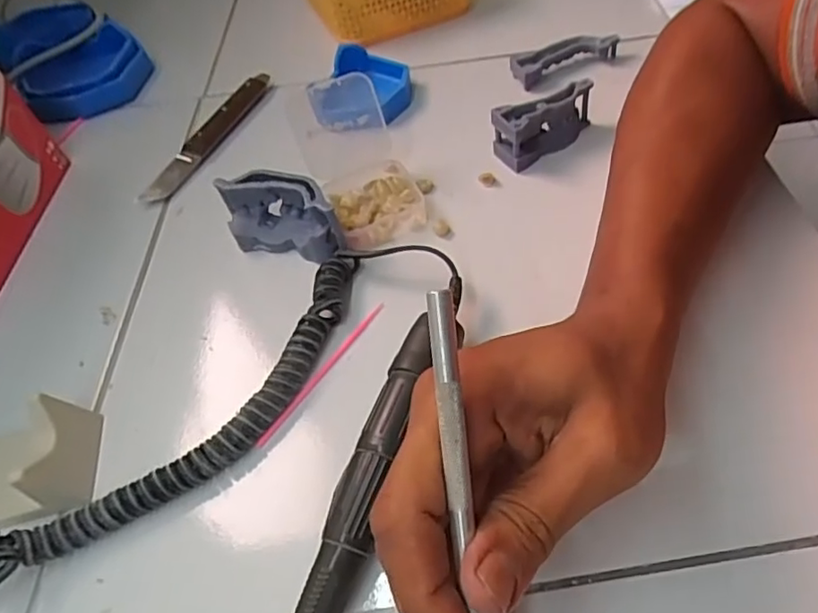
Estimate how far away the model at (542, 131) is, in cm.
40.4
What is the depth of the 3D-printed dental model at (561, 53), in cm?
47.3
